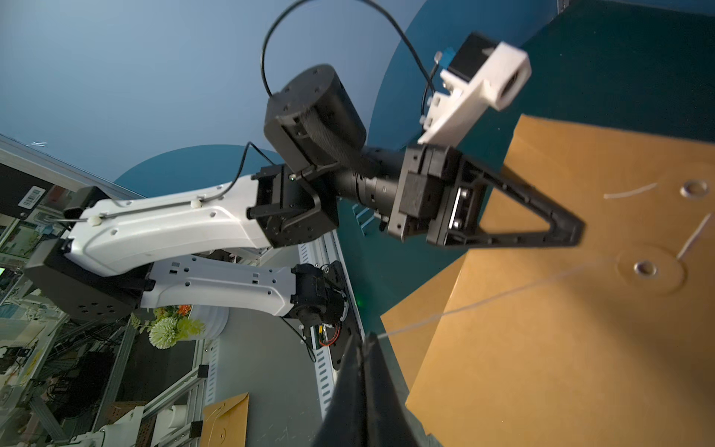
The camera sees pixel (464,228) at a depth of 179 millimeters.
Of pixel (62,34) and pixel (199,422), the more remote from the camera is pixel (199,422).
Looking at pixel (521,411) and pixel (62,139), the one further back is pixel (62,139).
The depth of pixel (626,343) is 133 millimeters.
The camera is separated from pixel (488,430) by 171 millimeters.
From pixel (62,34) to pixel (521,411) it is 722 millimeters.
